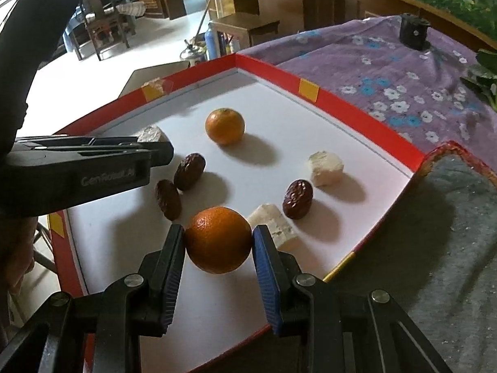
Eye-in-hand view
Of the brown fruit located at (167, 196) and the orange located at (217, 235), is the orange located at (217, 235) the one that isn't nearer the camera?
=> no
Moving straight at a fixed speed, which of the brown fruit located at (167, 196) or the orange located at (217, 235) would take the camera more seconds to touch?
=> the brown fruit
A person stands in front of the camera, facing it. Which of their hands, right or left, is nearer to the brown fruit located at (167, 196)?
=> right
